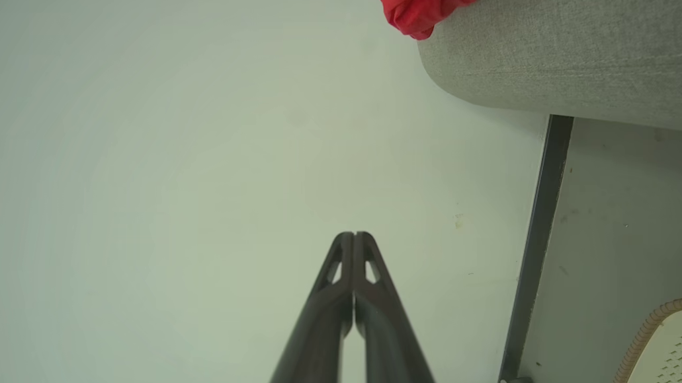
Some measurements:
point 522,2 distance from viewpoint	20.9cm
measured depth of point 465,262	69.9cm
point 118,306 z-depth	64.0cm
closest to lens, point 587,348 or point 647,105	point 647,105
